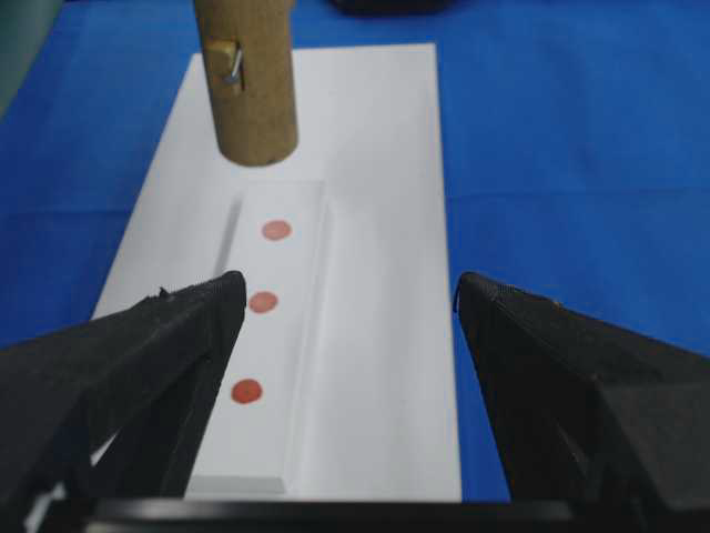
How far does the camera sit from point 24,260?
0.477 metres

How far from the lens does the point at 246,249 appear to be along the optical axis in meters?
0.436

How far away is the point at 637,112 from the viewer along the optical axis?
0.539 m

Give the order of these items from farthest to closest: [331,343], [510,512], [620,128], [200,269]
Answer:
[620,128] → [200,269] → [331,343] → [510,512]

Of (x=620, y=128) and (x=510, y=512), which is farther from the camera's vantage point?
(x=620, y=128)

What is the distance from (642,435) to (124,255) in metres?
0.421

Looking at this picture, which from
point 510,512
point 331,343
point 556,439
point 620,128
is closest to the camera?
point 510,512

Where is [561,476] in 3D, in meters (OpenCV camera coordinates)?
(0.038, 0.037, 0.123)

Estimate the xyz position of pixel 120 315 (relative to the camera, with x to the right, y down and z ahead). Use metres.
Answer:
(-0.039, 0.009, 0.125)

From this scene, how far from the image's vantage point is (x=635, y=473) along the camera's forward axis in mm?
87

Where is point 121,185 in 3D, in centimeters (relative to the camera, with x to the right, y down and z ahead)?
(-16.4, -5.7, 52.4)

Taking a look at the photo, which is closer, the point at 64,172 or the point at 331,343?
the point at 331,343

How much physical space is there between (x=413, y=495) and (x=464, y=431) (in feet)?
0.147

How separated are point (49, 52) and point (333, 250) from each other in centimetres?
40.0

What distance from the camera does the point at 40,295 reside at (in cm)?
45.2

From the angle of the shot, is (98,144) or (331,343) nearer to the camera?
(331,343)

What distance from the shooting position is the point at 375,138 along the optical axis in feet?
1.752

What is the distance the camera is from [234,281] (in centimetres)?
15.9

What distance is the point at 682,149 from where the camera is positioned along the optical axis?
0.505 meters

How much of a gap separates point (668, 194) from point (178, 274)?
1.080 ft

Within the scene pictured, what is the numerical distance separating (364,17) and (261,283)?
14.31 inches

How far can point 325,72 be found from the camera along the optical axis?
1.984ft

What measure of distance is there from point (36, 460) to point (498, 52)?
0.588m
